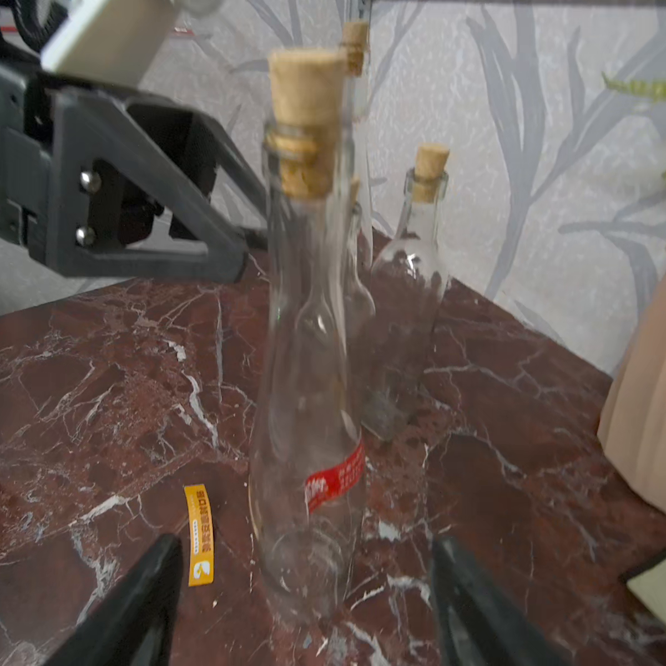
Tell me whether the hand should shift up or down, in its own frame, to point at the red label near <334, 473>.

down

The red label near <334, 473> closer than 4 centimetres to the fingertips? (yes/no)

no

